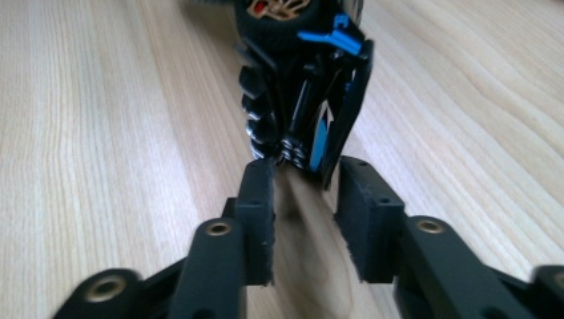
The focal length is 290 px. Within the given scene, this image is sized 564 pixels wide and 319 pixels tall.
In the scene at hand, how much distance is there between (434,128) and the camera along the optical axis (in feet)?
0.44

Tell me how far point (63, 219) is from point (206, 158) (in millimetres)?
61

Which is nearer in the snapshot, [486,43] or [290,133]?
[290,133]

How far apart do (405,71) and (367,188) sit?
0.340ft

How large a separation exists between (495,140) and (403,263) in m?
0.10

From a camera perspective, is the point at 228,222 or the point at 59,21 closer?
the point at 228,222

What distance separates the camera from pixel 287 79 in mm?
83

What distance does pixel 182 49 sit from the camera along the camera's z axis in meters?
0.16

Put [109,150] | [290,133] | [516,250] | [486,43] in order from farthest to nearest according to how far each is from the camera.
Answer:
1. [486,43]
2. [109,150]
3. [516,250]
4. [290,133]

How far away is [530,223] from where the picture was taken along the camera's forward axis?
0.11 m

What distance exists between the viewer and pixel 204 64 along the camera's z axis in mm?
153

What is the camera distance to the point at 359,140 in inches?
5.16

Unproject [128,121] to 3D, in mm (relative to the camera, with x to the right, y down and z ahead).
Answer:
(-73, -18, 137)

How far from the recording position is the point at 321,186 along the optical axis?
120 millimetres

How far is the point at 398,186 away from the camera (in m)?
0.12

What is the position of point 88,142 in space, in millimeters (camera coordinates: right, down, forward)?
(-88, -8, 131)

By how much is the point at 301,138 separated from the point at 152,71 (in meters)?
0.11
